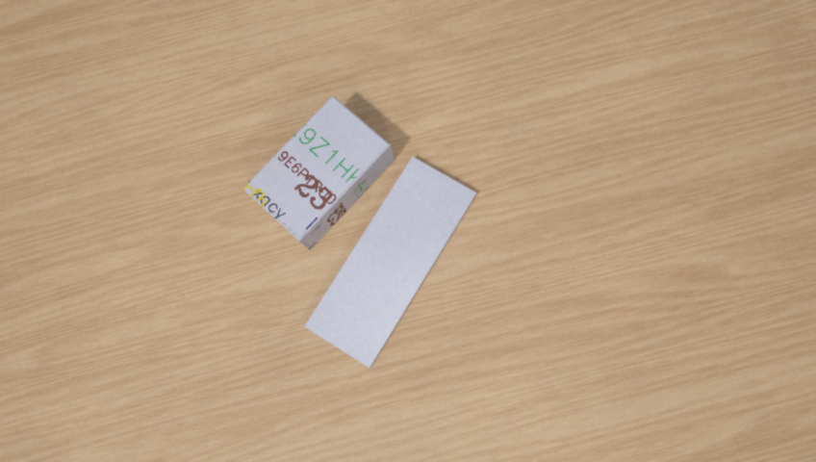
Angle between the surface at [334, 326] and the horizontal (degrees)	0
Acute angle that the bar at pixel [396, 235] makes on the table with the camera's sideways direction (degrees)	58
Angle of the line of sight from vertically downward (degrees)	13
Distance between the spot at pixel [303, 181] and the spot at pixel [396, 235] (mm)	48
